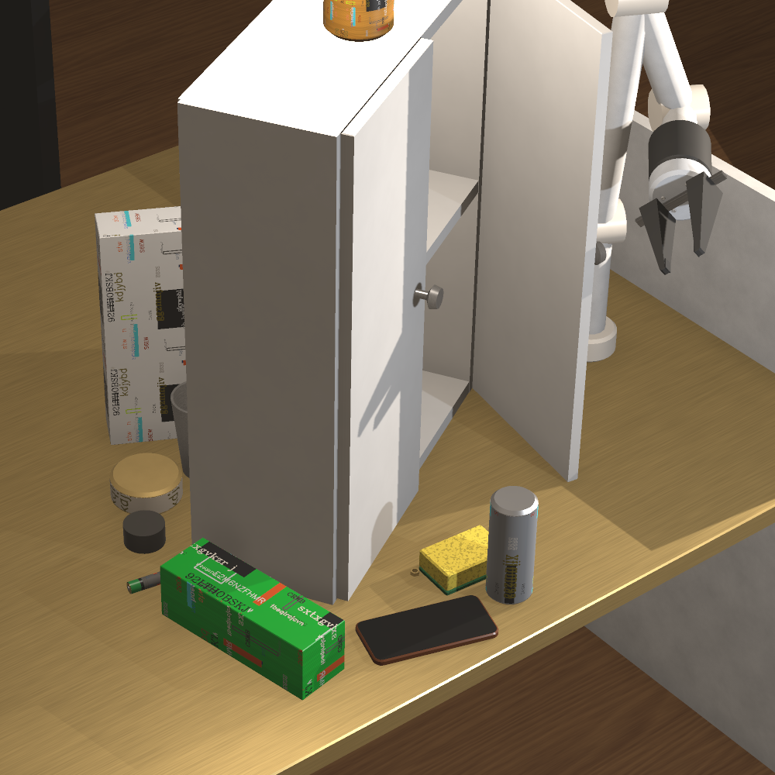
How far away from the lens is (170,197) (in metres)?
3.547

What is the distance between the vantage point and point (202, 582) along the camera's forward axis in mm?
2754

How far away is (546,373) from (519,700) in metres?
0.795

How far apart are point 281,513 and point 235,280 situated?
0.977 feet

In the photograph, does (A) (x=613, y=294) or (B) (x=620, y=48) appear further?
(A) (x=613, y=294)

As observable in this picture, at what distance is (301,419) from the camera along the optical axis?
2703 millimetres

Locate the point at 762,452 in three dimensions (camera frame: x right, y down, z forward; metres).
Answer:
(0.458, 0.079, 3.085)

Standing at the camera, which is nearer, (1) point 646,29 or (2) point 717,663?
(1) point 646,29

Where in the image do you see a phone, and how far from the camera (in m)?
(426, 630), 2.791 m

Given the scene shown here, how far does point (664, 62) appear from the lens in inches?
116.40

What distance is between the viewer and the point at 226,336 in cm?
267.9

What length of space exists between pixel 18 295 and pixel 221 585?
2.433 ft

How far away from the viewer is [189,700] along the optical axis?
270.3cm

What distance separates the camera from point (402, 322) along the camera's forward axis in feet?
9.145

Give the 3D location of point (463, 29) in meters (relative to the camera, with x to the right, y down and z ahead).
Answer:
(0.086, -0.409, 2.891)

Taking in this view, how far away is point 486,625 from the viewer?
9.186 ft

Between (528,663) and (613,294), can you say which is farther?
(528,663)

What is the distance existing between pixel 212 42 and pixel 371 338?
2.681 m

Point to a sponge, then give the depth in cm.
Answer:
(456, 560), 285.6 cm
